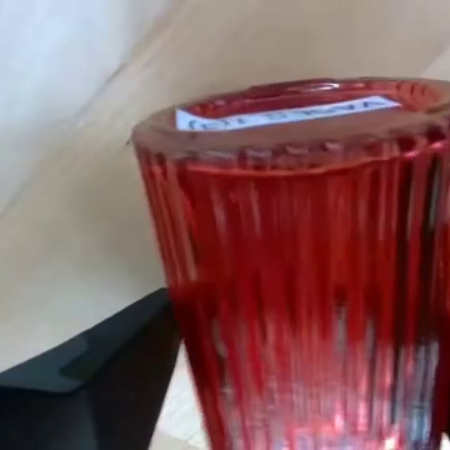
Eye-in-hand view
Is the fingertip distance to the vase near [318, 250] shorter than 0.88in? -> no
